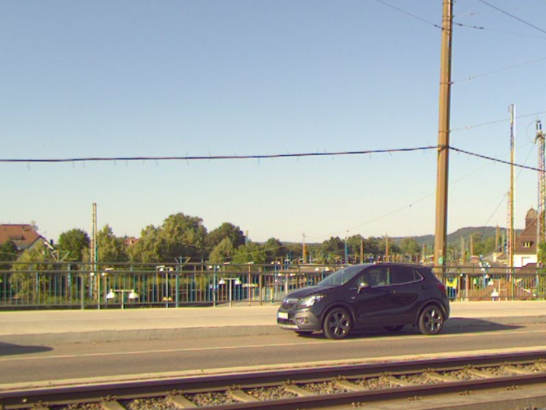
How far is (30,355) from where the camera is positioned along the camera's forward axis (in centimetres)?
1205

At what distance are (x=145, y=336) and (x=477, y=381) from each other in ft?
29.1

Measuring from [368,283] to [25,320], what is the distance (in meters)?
7.34

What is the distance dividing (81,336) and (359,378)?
27.1ft

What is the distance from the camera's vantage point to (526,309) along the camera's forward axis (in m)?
20.5

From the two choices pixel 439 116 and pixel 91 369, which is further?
pixel 439 116

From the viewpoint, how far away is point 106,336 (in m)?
15.0

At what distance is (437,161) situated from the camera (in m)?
25.6

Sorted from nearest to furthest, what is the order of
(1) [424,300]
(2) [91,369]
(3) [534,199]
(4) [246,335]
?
(2) [91,369] < (4) [246,335] < (1) [424,300] < (3) [534,199]

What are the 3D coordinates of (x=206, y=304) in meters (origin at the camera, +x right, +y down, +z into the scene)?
(-1.79, 2.64, 19.95)

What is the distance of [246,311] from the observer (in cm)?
1825

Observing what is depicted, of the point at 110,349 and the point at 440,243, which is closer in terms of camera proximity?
the point at 110,349

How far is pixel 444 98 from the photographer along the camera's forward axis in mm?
25677

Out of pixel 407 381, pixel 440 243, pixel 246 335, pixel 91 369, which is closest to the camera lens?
pixel 407 381

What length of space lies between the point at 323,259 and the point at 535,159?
32.4 metres

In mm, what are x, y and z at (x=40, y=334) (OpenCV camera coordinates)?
(-4599, 2507, 14732)

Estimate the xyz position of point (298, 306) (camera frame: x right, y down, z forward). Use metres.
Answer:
(0.57, 2.09, 15.29)

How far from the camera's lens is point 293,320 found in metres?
15.5

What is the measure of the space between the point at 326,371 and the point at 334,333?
275 inches

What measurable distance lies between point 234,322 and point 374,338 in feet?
12.2

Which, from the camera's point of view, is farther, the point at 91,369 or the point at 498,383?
the point at 91,369

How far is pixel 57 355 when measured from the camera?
12003mm

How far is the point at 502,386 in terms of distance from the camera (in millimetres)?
7568
